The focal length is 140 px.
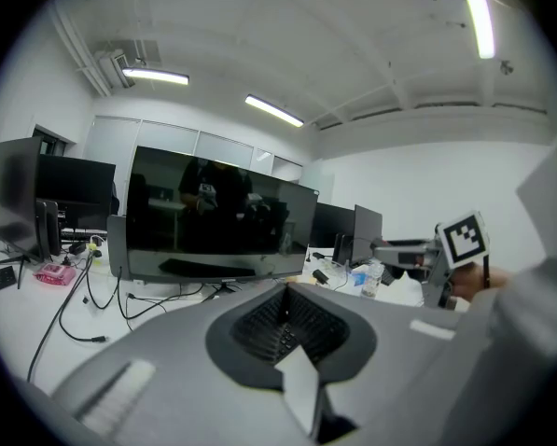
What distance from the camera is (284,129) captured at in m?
2.975

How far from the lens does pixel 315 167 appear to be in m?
3.012

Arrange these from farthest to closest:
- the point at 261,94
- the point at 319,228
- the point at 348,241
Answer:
the point at 261,94 > the point at 319,228 > the point at 348,241

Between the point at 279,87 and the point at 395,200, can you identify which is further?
the point at 279,87

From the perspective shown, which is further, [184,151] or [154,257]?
[184,151]

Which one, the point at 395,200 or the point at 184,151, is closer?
the point at 395,200

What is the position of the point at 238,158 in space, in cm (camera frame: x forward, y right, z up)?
(264.7, -82.7, 132.5)

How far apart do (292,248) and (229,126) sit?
116.48 inches

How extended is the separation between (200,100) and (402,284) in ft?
12.777

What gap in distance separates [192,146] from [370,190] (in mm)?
3420

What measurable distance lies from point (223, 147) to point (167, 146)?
1.061 m

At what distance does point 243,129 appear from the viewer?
2535 millimetres

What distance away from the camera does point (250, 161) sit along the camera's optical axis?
2.780 metres

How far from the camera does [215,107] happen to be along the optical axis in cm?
215.9

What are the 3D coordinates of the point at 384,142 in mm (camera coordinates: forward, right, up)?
(2010, 2002, 1501)

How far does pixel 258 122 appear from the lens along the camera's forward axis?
2.657m

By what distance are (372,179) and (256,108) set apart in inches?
112.76

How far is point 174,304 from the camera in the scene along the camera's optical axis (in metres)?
0.358

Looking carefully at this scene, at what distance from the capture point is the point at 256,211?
16.86 inches

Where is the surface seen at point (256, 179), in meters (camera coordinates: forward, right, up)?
(0.408, -0.068, 0.131)

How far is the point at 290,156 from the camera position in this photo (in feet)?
10.551

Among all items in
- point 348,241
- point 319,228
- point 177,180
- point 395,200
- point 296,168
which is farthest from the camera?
point 296,168

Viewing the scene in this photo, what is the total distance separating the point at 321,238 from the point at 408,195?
73.44 inches
